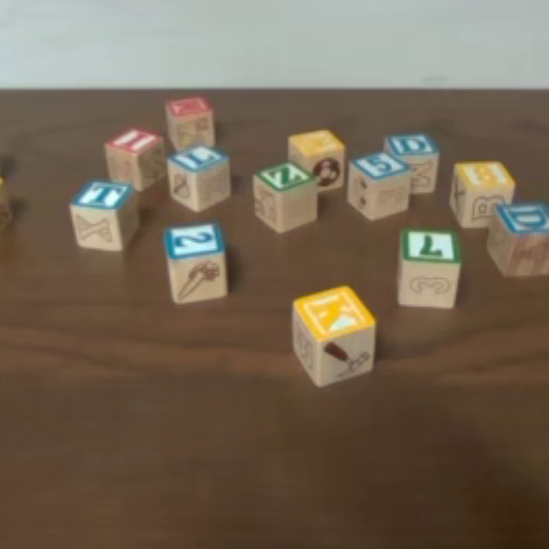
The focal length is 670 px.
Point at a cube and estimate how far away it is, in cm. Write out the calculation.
Pixel: (332, 318)
Edge pixels: (322, 293), (346, 377)
Apparent size = √((346 − 322)² + (377 − 293)²) = 87 px
Physical size ≈ 4.0 cm
Distance from the camera = focal length × physical size ÷ apparent size = 670 × 4.0 ÷ 87 = 30.8 cm
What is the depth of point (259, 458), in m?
0.283
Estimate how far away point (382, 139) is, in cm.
53.1
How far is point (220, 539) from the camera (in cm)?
25.3
